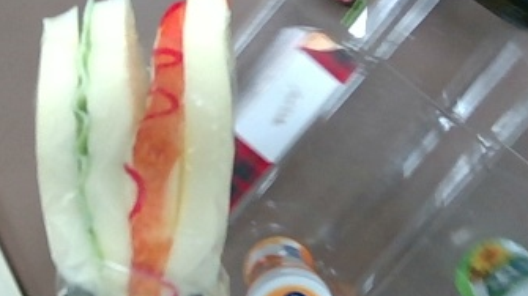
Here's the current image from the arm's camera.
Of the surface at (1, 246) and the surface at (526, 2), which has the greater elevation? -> The surface at (526, 2).
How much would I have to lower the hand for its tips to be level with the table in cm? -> 38.5cm.
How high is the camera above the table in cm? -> 53.6cm.
